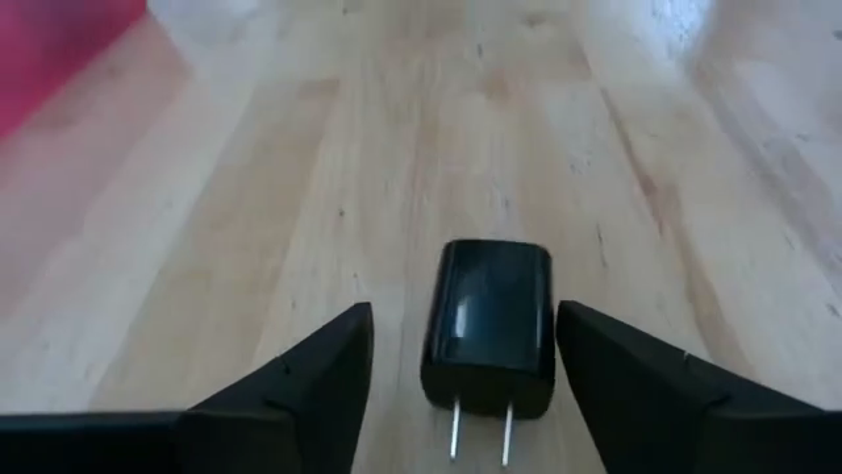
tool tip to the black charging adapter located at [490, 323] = 1.1 cm
